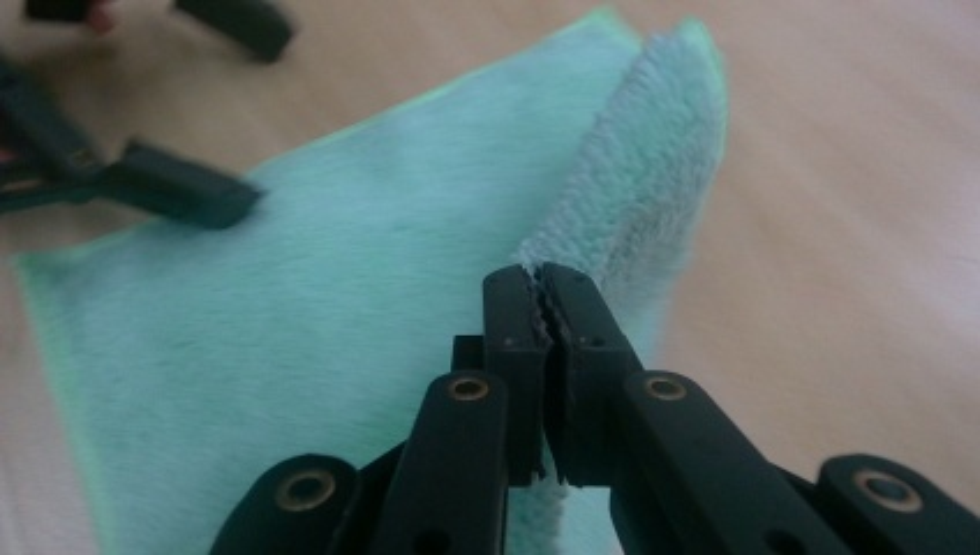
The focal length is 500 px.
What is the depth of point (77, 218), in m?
0.18
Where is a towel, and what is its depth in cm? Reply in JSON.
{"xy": [290, 287], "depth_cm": 16.9}
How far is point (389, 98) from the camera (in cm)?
20.6
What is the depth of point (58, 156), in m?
0.14
